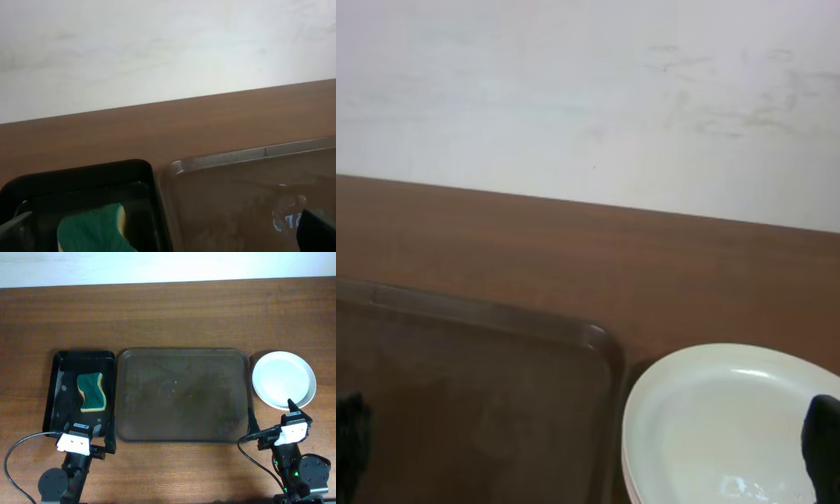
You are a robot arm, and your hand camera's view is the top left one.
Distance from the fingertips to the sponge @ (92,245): 19 centimeters.
